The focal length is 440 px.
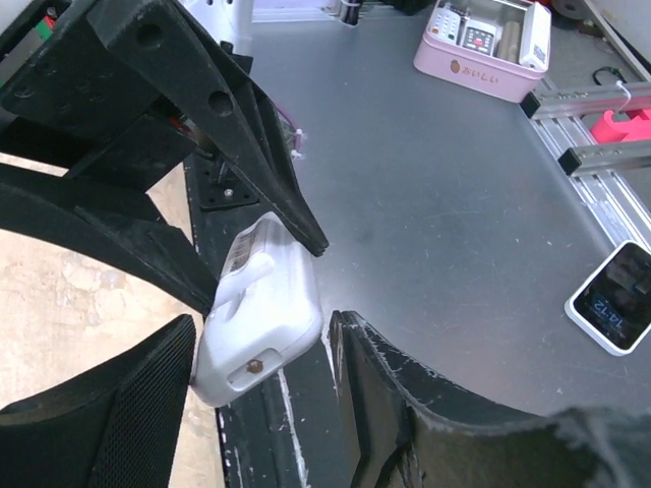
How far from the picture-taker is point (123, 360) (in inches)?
3.79

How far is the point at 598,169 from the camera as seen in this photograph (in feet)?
2.080

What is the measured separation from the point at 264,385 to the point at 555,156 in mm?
523

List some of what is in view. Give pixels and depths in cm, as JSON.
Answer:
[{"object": "pink box", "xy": [485, 46], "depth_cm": 70.3}, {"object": "phone", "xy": [622, 297], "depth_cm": 51.8}]

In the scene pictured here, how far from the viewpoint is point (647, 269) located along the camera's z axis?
54.5cm

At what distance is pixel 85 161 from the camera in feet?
0.506

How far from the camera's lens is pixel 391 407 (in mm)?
83

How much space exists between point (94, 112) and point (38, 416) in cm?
11.1

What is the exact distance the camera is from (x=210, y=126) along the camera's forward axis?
0.480ft

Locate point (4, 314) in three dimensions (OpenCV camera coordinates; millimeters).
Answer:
(-308, 68, 393)

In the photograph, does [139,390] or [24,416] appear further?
[139,390]

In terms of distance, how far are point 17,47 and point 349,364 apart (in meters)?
0.133

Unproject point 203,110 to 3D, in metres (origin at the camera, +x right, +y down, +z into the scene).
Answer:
(-0.040, -0.044, 0.141)

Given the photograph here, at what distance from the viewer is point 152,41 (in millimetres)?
121

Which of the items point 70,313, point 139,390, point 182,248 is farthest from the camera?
point 70,313

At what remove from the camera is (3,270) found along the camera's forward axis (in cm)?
41.4

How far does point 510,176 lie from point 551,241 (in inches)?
4.12

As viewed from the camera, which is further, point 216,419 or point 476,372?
point 476,372
